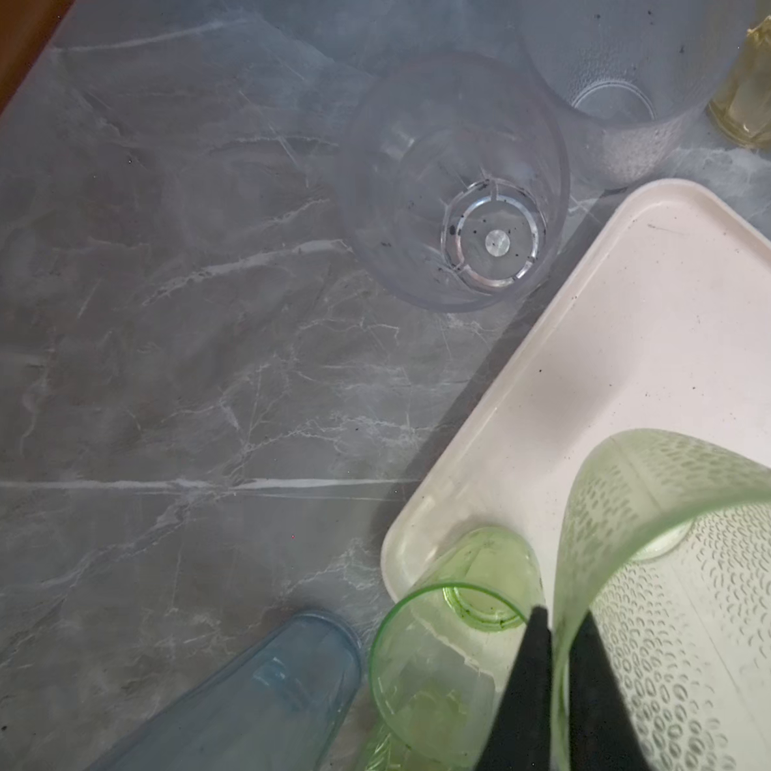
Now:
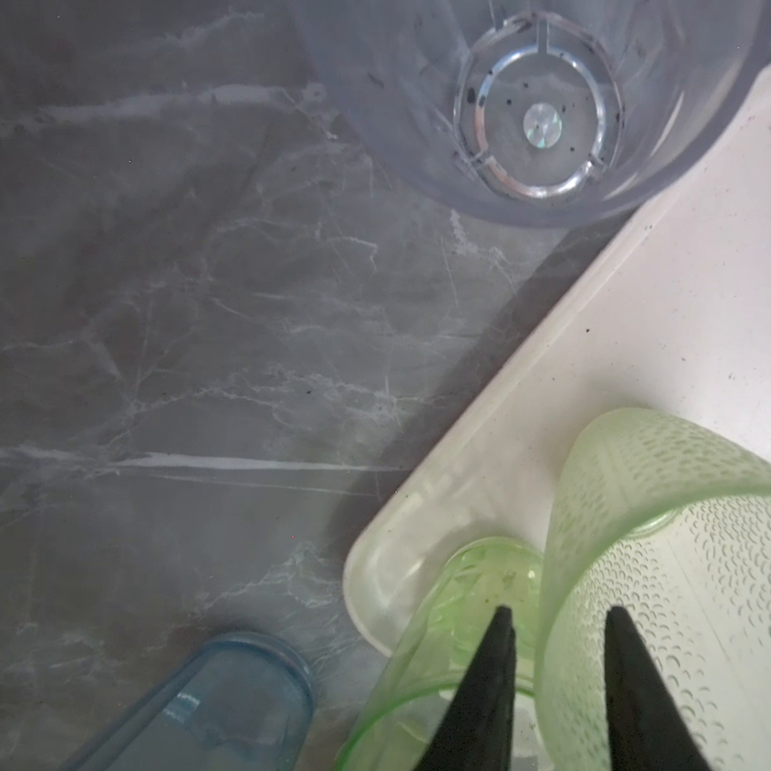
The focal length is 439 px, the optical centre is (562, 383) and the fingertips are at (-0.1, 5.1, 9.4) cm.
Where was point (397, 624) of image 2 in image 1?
[421, 598]
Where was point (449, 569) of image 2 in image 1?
[456, 553]
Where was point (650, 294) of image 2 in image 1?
[581, 342]
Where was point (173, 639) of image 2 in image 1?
[265, 617]
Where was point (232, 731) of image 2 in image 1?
[302, 691]
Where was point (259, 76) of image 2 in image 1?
[326, 234]
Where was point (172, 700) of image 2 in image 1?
[260, 667]
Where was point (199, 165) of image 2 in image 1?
[291, 290]
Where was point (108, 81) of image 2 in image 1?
[241, 248]
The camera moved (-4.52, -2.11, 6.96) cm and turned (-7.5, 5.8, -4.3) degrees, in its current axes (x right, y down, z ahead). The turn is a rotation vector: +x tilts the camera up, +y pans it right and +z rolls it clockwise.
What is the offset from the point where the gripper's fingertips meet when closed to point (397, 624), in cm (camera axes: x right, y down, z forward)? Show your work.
In image 1: (421, 598)
Lens distortion: small
With the camera's turn undone = (421, 598) rotated by (7.5, -5.8, 4.3) degrees = (365, 525)
Parallax in y = 525 − 624 = -99 px
Pixels from centre = 525 − 383 = 142 px
Depth = (focal length × move down − pixels from centre × move ahead) / parallax = (439 × (-2.11) − 142 × 6.96) / (-99) = (-926.29 − 988.32) / (-99) = -1914.61 / (-99) = 19.3 cm
Right of the camera ≈ -7.2 cm
Down from the camera ≈ 9.9 cm
Offset = (right, down, depth) − fingertips = (-7.2, 9.9, 19.3) − (-0.1, 5.1, 9.4) = (-7.1, 4.8, 9.9) cm
Would closing now pinch that exact spot? no
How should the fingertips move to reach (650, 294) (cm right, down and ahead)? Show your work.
In image 1: (581, 342)
Lens distortion: small
With the camera's turn undone = (581, 342) rotated by (7.5, -5.8, 4.3) degrees = (542, 283)
Parallax in x = 542 − 650 = -108 px
Pixels from centre = 542 − 562 = -20 px
Depth = (focal length × move right − pixels from centre × move ahead) / parallax = (439 × (-4.52) − (-20) × 6.96) / (-108) = (-1984.28 − (-139.2)) / (-108) = -1845.08 / (-108) = 17.1 cm
Right of the camera ≈ 3.4 cm
Down from the camera ≈ -3.2 cm
Offset = (right, down, depth) − fingertips = (3.4, -3.2, 17.1) − (-0.1, 5.1, 9.4) = (3.5, -8.3, 7.7) cm
Would closing now pinch that exact spot? no
